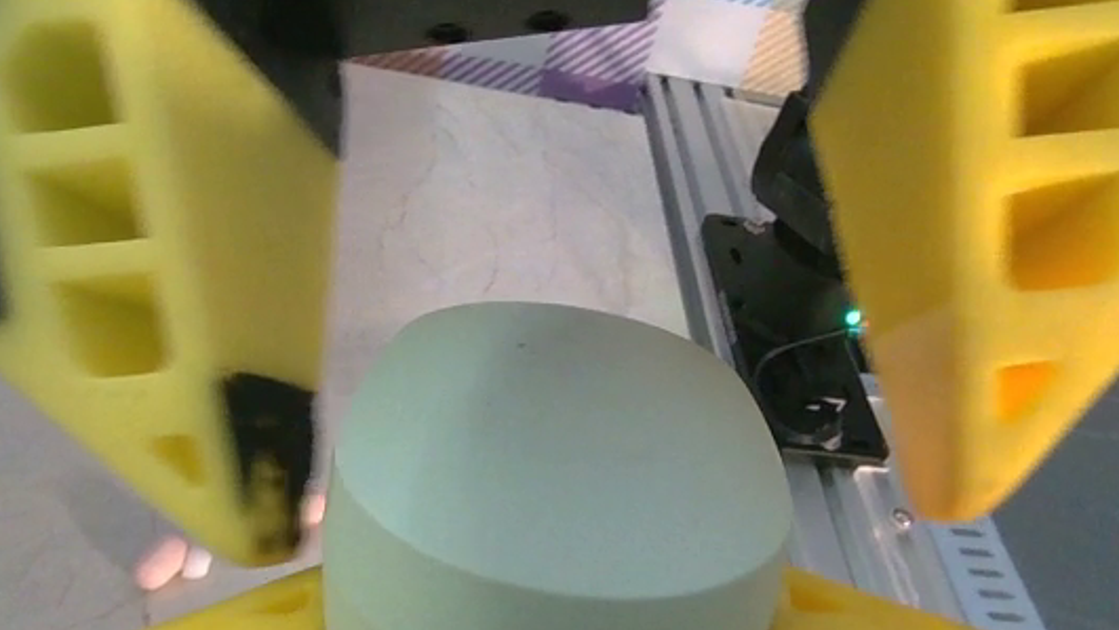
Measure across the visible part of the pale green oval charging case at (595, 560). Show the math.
True span: about 3.9 cm
Edge pixels: (325, 527), (781, 584)
Span in pixels = sqrt((781 - 325)^2 + (584 - 527)^2) = 460 px
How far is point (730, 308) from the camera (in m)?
0.49
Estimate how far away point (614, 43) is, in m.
0.71
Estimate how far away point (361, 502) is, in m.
0.07
